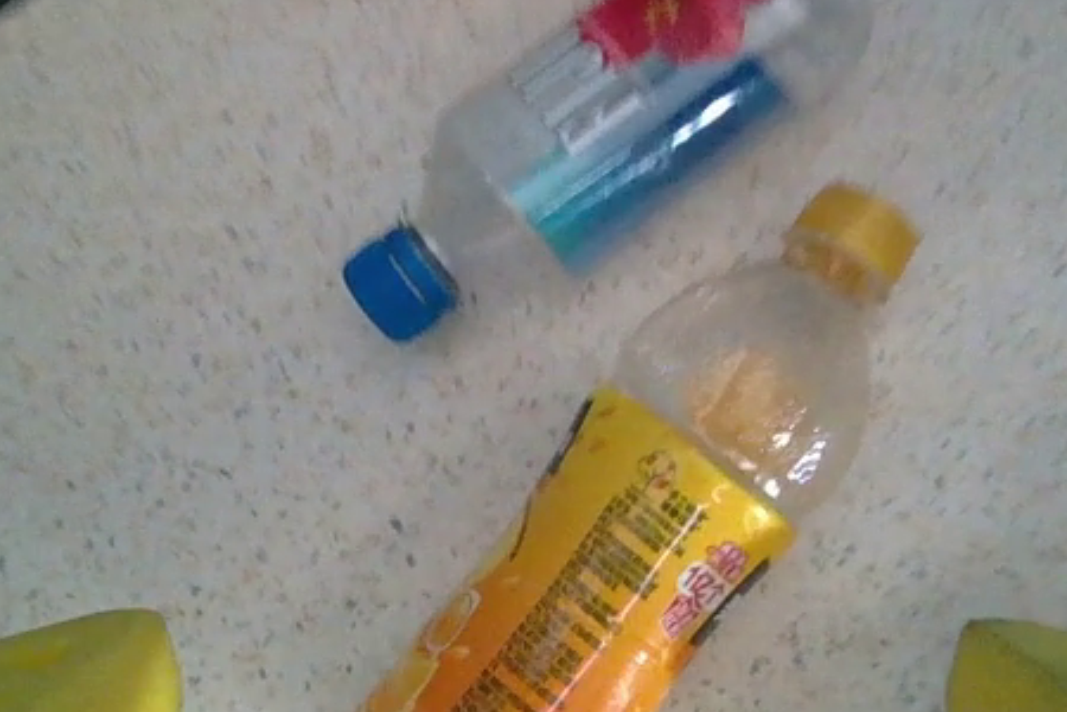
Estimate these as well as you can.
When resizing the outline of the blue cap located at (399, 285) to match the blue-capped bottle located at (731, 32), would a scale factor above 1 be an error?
no
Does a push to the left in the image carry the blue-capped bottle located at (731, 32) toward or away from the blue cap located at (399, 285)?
toward
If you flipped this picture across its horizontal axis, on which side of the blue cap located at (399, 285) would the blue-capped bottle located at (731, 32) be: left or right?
right
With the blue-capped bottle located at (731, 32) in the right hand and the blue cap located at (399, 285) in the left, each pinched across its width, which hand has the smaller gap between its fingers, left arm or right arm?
left arm
